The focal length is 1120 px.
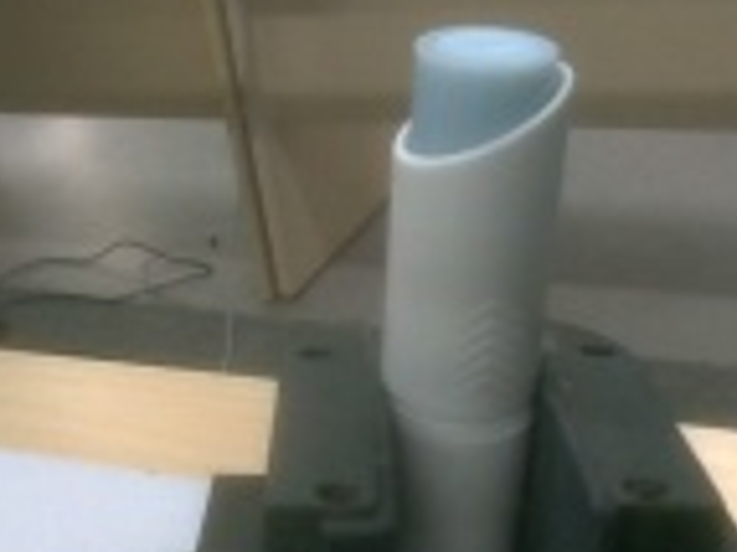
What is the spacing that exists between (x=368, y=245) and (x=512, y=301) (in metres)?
2.003

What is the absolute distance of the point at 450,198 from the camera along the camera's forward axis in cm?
8.4

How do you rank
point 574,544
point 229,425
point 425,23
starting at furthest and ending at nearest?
1. point 425,23
2. point 229,425
3. point 574,544

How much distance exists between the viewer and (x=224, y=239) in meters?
2.212

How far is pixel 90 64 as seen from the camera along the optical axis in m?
1.845

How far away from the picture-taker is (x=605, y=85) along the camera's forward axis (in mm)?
1564

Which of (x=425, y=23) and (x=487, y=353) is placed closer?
(x=487, y=353)

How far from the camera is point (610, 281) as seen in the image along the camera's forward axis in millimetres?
1886

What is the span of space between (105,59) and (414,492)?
1827mm

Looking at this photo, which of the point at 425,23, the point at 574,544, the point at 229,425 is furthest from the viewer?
the point at 425,23

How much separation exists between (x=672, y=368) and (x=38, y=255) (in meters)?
1.288

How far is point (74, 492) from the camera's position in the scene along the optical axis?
421mm

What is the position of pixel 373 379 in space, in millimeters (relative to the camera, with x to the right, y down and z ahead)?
(0, 9, 95)

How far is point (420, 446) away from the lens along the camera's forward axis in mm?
91

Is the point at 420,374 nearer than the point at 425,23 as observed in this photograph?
Yes

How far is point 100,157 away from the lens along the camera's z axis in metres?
2.709

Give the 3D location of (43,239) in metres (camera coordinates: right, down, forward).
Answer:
(-0.674, -0.072, 2.324)

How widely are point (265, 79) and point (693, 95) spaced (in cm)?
63.8

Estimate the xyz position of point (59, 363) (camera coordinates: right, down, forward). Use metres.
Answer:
(-0.152, 0.044, 0.546)

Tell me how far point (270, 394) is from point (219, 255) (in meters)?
1.674

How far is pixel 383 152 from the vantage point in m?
2.134

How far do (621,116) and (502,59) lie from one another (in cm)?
155.0

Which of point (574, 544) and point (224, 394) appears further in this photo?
point (224, 394)
